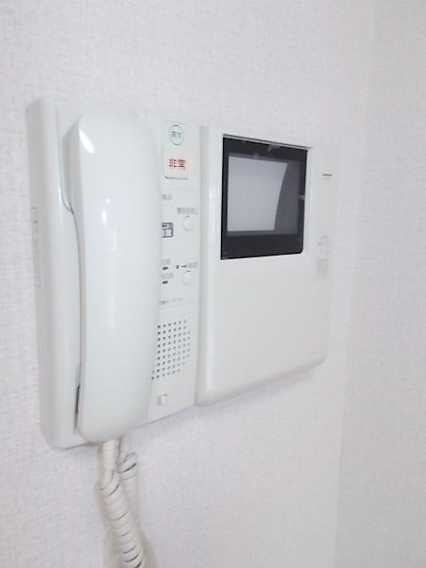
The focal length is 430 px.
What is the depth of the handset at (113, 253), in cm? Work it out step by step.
Endpoints: (106, 113), (106, 440)
Actual size ≈ 23.4 cm
Size in pixels = 440 - 113 = 327 px
Depth = focal length · actual size / size in pixels = 430 · 23.4 / 327 = 30.8 cm
